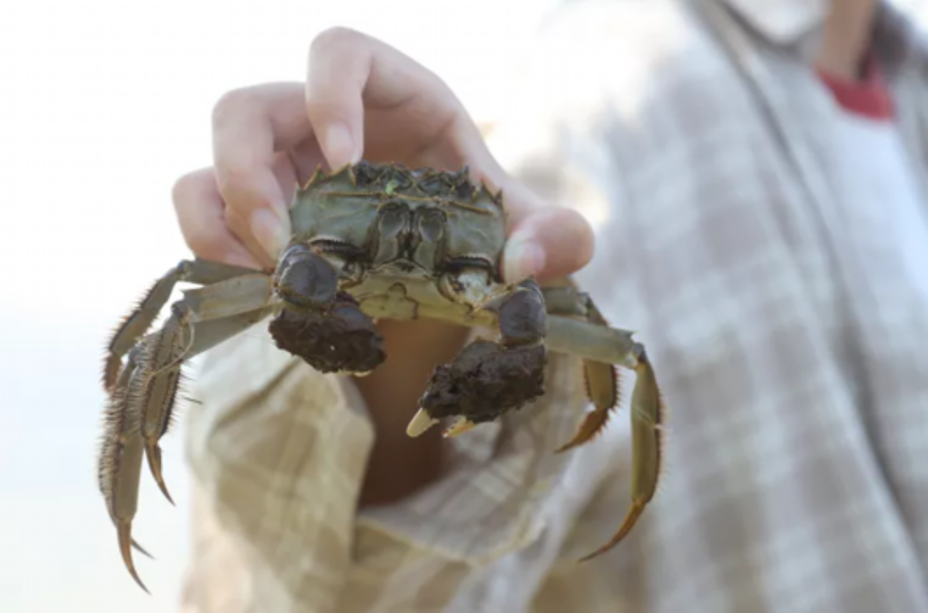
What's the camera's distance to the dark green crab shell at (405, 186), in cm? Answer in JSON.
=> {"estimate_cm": 47.5}
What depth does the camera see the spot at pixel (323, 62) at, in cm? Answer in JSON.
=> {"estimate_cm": 46.8}
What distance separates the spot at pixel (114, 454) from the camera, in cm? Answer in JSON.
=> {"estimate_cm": 45.4}
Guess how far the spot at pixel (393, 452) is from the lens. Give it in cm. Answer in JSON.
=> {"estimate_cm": 59.4}
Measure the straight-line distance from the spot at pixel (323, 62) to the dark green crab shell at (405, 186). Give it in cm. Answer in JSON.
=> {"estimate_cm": 4.4}
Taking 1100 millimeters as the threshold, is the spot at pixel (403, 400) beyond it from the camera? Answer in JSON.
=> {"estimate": false}
